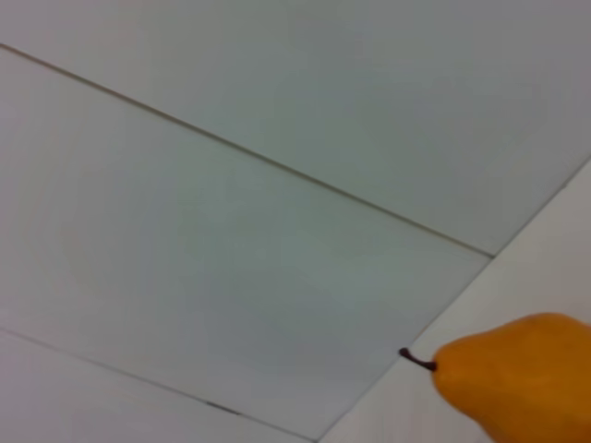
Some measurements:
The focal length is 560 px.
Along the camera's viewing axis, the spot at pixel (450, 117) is 36.3 cm out.
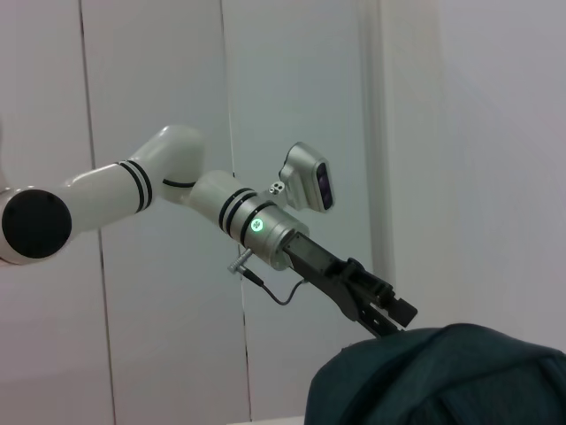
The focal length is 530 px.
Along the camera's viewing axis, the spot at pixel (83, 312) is 130.2 cm out.
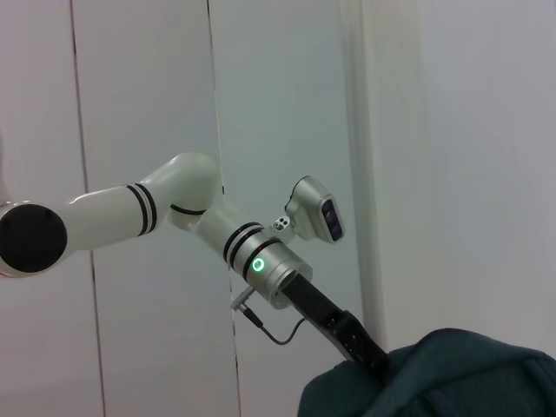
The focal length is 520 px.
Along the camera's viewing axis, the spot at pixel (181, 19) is 134.4 cm out.
